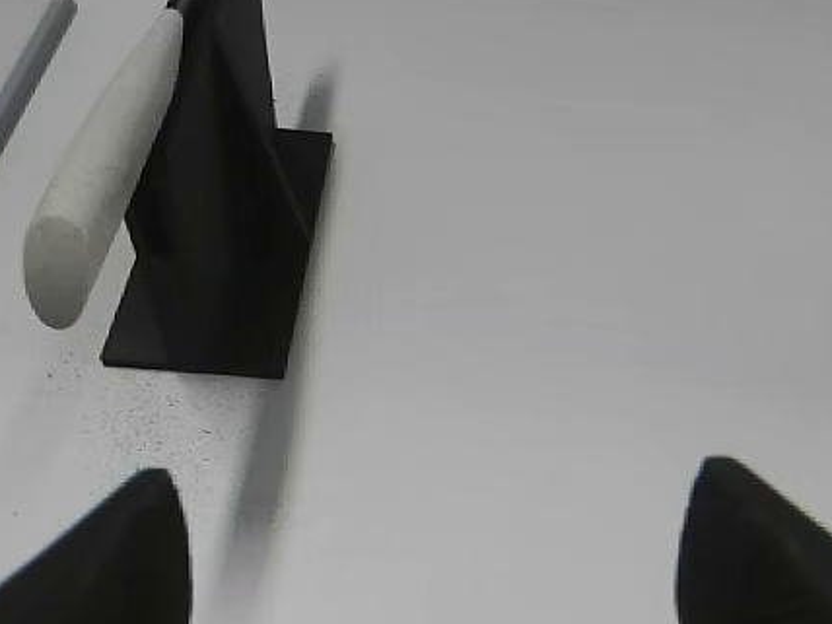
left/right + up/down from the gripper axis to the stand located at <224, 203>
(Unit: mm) 84 millimeters left, 37 millimeters down
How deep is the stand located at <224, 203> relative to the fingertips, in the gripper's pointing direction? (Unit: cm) 28.3 centimeters
